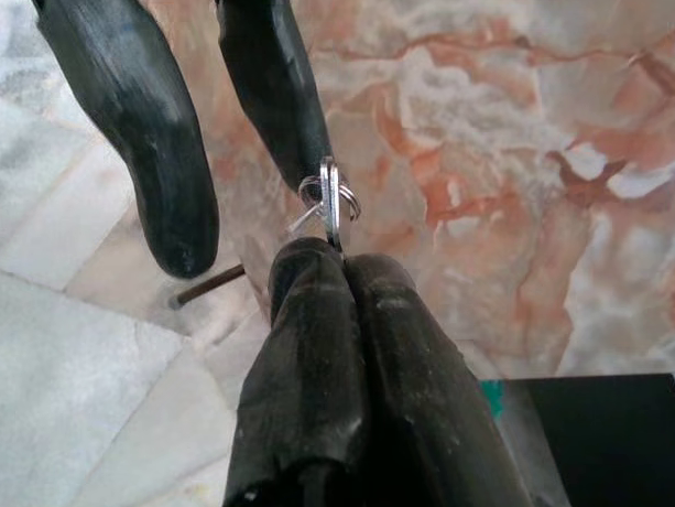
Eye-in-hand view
Question: 0.2 m — is the spot at pixel column 388, row 46 closer than that to the camera? True or false?
Answer: False.

Question: Next: the spot at pixel column 129, row 35 or the spot at pixel column 556, row 148, which is closer to the camera?
Answer: spot at pixel column 129, row 35

Question: What is the range offset of the spot at pixel column 158, row 425 behind the spot at pixel column 307, row 111, in m? Just the number.
Answer: 0.648

Question: please estimate depth for the spot at pixel column 485, row 283
Use m. Just the number.
Answer: 0.400

Question: How far is the spot at pixel column 281, row 135 from where the picture was taken, in m? Just the number.
Answer: 0.128

